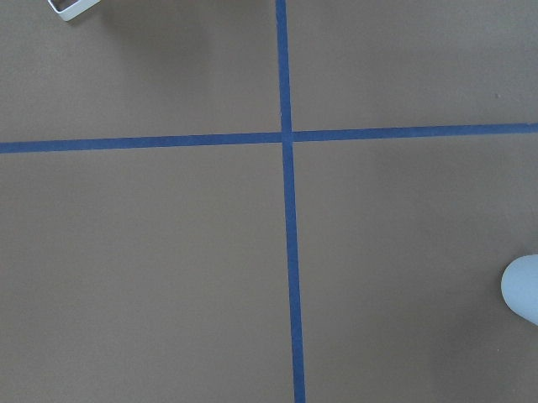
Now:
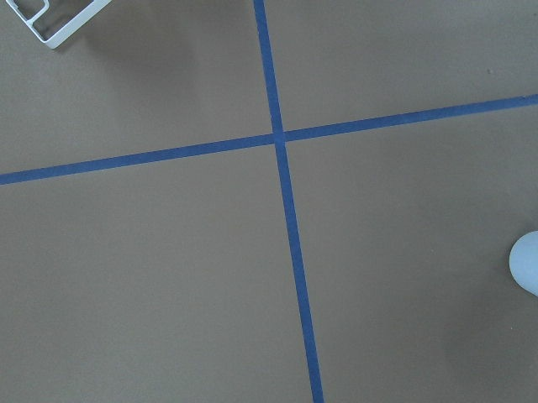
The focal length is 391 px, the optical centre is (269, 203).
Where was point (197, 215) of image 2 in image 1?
[195, 206]
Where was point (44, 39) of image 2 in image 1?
[59, 9]
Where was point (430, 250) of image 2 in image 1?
[426, 265]
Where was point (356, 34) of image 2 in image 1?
[372, 44]
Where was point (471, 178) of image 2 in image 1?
[471, 197]
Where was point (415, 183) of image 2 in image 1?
[417, 196]
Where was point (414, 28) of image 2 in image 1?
[429, 46]
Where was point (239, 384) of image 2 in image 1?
[220, 383]
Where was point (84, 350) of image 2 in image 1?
[62, 334]
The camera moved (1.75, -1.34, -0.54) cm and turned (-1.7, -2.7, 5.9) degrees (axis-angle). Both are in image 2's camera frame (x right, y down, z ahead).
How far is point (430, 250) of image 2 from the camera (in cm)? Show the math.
In image 1: (426, 265)
Lens distortion: small
Corrected for the turn = (426, 265) rotated by (1.7, 2.7, -5.9) degrees = (452, 237)
Disparity in x = 452 - 430 = 22 px
Pixels from centre = 452 - 269 = 183 px
Depth = (focal length * move right - pixels from centre * move ahead) / disparity = (391 * 1.75 - 183 * (-0.54)) / 22 = (684.25 - (-98.82)) / 22 = 783.07 / 22 = 35.6 cm
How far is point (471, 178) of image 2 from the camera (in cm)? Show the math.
In image 1: (471, 197)
Lens distortion: small
Corrected for the turn = (471, 197) rotated by (1.7, 2.7, -5.9) degrees = (493, 163)
Disparity in x = 493 - 471 = 22 px
Pixels from centre = 493 - 269 = 224 px
Depth = (focal length * move right - pixels from centre * move ahead) / disparity = (391 * 1.75 - 224 * (-0.54)) / 22 = (684.25 - (-120.96)) / 22 = 805.21 / 22 = 36.6 cm
